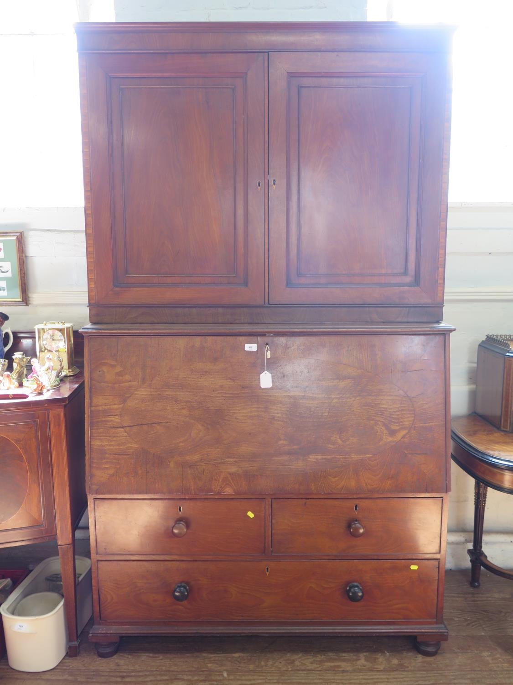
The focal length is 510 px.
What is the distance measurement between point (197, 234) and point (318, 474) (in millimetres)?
978

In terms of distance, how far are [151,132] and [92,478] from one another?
1.26 meters

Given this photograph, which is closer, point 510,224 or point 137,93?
point 137,93

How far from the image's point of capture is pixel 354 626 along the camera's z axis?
197cm

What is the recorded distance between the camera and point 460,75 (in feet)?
8.11

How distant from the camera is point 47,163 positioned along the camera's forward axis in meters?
2.52

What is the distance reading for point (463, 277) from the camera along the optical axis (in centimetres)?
249

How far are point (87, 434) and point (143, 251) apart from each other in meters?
0.70

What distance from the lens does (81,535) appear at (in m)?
2.64

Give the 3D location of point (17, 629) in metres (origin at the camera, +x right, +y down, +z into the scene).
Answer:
(-0.90, 1.08, 1.90)

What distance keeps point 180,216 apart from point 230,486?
3.27 feet

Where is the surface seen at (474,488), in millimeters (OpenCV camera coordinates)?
(1104, 742, 2574)

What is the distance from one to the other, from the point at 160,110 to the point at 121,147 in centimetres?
19

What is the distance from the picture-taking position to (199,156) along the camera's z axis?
1.79 meters

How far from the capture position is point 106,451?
6.11ft

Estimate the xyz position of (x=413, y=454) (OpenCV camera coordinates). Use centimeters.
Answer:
(58, 41, 187)

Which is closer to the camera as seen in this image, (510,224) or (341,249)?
(341,249)

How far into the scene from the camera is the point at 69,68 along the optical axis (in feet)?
8.05

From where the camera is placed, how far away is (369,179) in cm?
180

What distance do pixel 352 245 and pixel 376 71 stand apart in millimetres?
593

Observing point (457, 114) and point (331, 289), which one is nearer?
point (331, 289)
